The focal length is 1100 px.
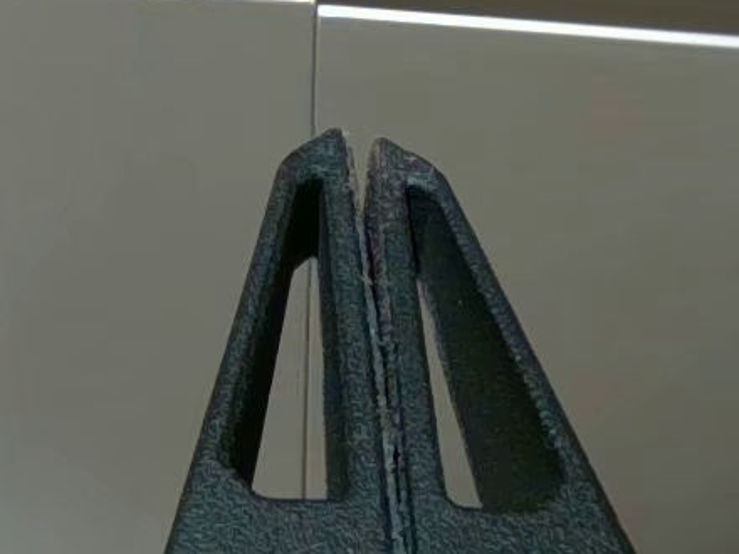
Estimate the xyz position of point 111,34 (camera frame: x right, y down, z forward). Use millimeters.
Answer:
(-74, -70, 304)

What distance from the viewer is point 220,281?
367mm

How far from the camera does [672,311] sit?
0.355 meters

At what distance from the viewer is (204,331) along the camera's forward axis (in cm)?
38.6

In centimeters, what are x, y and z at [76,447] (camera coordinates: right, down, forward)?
(-12.2, 7.0, 44.7)

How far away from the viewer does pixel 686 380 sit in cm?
37.7

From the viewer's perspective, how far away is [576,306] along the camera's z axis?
35.8 centimetres

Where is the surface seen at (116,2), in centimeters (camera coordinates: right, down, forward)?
(-7.1, -7.7, 29.7)

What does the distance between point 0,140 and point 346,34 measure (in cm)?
11.8

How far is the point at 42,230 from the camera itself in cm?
36.0

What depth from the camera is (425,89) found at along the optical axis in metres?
0.305

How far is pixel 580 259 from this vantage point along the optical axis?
0.344m

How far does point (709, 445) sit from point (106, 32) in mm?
252

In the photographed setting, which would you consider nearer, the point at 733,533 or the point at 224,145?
the point at 224,145

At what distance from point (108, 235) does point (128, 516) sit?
17.1 centimetres

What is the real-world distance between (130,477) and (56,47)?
0.700 feet

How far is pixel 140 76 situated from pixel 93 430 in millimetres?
179

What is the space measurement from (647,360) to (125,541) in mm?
255

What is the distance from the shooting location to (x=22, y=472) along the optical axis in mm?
465
